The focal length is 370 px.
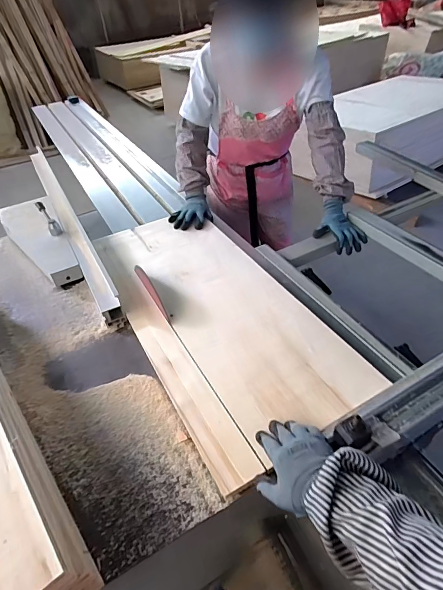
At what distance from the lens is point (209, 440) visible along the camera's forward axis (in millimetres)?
582

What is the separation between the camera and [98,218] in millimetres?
1133

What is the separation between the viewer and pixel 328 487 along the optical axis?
409 millimetres

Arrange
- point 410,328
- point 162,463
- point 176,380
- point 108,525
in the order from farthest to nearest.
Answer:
1. point 410,328
2. point 176,380
3. point 162,463
4. point 108,525

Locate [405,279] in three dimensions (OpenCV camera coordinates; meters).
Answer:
(0.687, -0.057, 1.388)

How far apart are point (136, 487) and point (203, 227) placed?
2.245 feet

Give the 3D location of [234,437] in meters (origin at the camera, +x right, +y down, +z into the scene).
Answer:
(0.021, 0.223, 0.582)

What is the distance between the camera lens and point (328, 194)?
1.082 metres

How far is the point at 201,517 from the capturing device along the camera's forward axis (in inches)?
20.65

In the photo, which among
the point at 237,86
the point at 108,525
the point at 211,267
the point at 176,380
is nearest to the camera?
the point at 108,525

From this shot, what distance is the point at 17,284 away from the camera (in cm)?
92.0

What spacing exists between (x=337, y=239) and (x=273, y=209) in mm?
366

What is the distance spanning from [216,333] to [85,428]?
0.291 meters

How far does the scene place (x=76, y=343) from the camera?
30.70 inches

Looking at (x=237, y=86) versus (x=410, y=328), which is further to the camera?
(x=410, y=328)

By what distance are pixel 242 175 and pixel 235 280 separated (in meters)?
0.540

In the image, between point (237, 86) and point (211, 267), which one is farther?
point (237, 86)

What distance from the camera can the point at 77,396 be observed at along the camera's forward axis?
68.3 centimetres

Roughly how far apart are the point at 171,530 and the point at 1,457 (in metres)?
0.243

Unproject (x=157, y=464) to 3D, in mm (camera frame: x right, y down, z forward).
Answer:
(-100, 265, 584)

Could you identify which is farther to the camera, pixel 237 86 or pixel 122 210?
pixel 122 210

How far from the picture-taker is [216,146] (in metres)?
1.221

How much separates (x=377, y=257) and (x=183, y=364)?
1032mm
